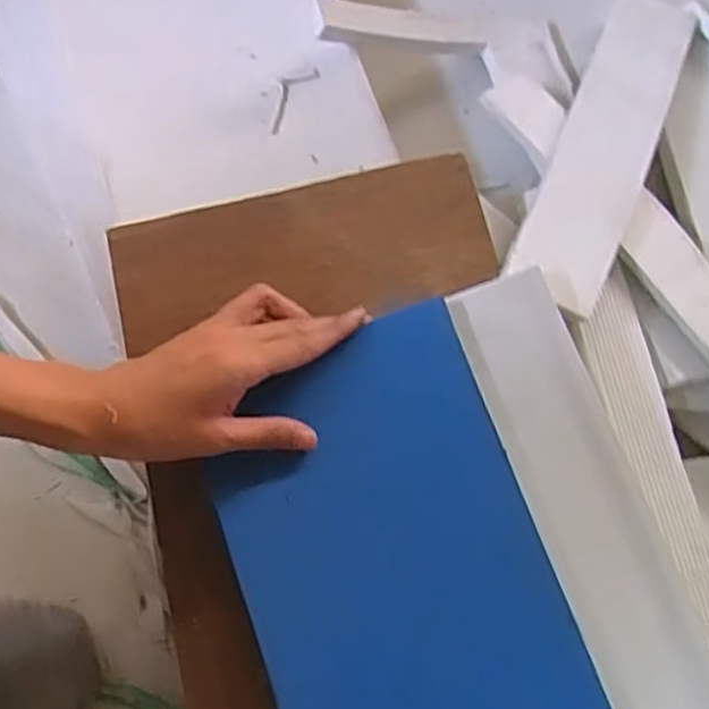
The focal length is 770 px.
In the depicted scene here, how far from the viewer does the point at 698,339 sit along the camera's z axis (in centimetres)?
47.1

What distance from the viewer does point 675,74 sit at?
539 mm

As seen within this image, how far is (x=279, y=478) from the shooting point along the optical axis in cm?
40.6

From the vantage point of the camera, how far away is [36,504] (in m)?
0.481

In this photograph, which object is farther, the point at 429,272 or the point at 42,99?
the point at 42,99

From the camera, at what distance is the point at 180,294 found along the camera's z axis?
456 mm

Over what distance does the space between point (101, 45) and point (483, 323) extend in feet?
1.152

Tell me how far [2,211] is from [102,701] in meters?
0.326

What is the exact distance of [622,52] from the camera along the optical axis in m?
0.548

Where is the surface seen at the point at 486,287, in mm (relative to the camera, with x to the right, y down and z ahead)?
(75, -38, 441)

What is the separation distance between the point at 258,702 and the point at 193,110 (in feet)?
1.207

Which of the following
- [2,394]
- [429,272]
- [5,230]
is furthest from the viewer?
[5,230]

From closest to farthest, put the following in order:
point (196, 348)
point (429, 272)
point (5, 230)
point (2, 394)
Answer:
point (2, 394)
point (196, 348)
point (429, 272)
point (5, 230)

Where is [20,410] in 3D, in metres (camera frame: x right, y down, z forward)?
(-0.149, 0.025, 0.346)

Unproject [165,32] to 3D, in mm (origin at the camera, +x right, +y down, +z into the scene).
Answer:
(-136, -231, 547)

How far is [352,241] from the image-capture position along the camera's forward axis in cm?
46.5

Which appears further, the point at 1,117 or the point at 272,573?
the point at 1,117

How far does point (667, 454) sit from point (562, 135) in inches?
8.57

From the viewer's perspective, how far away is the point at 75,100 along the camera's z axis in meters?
0.547

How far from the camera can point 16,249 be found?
0.525 metres

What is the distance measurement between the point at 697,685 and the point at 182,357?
0.997ft

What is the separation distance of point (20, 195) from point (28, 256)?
48 millimetres

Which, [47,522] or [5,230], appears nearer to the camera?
[47,522]
